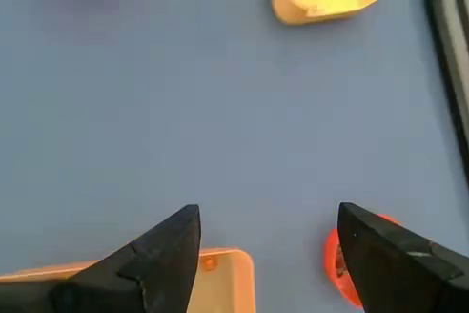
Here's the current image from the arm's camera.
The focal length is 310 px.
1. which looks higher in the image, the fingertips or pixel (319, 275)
The fingertips.
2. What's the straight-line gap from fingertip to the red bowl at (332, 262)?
308 mm.
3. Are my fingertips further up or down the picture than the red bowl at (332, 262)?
Up.
